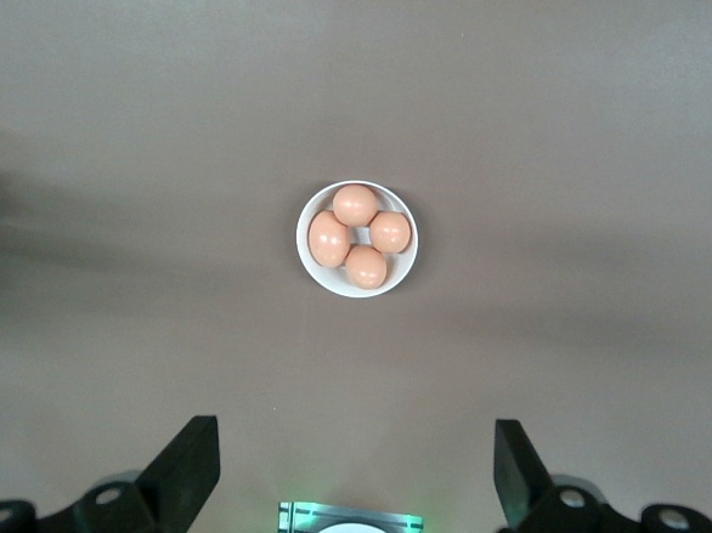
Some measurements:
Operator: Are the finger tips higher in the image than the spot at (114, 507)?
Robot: yes
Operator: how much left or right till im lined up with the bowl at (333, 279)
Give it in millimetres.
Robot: left by 47 mm
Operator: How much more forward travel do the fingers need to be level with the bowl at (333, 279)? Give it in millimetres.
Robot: 328 mm
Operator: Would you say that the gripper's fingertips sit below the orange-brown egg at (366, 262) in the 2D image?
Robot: yes
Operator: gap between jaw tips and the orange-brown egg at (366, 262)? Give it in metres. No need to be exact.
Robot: 0.31 m
